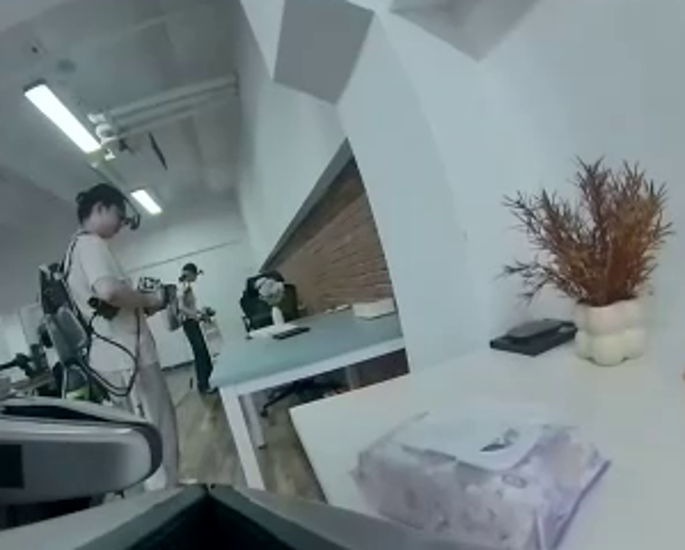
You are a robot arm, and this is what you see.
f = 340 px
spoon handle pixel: not in frame
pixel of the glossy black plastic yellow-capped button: not in the image
